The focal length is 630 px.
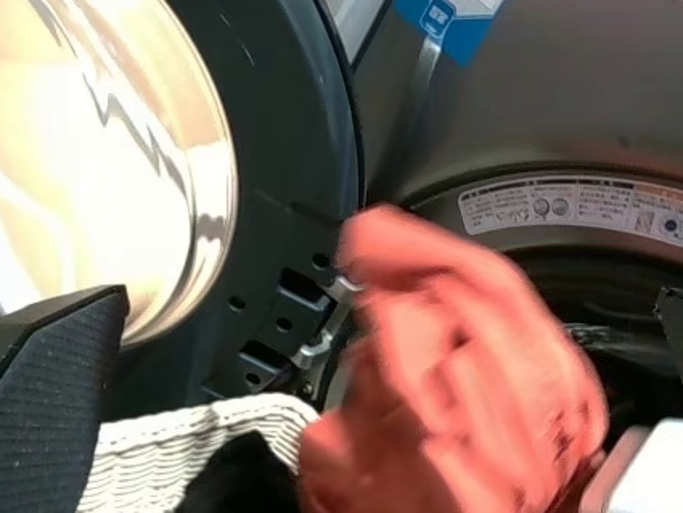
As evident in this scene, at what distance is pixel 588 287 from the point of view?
12.19 inches

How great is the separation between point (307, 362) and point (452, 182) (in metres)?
0.154

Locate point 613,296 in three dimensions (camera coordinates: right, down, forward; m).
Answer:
(0.130, 0.019, 0.304)

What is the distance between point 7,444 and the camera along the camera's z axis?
7.2cm

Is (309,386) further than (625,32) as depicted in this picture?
Yes

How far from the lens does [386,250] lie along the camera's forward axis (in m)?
0.180

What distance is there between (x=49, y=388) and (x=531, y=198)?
0.273 metres

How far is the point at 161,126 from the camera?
30.1 cm

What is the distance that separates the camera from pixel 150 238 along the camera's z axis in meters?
0.336

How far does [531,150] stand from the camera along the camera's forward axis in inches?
12.09

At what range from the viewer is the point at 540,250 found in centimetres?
32.0

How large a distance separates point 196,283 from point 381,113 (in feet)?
0.473

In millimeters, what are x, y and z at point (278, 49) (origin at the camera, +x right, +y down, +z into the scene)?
(-29, -96, 289)

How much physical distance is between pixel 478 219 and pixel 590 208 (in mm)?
60

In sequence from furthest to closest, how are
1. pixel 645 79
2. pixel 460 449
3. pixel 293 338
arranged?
pixel 293 338 → pixel 645 79 → pixel 460 449

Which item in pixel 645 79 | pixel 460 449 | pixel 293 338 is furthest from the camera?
pixel 293 338

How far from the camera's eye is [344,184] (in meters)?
0.328

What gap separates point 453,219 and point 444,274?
171mm

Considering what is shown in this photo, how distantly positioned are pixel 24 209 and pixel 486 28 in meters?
0.260

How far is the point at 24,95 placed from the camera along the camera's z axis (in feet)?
0.985

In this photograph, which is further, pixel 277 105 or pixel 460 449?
pixel 277 105

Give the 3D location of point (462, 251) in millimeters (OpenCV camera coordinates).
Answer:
(35, -1, 183)

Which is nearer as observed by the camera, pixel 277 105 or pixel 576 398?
pixel 576 398
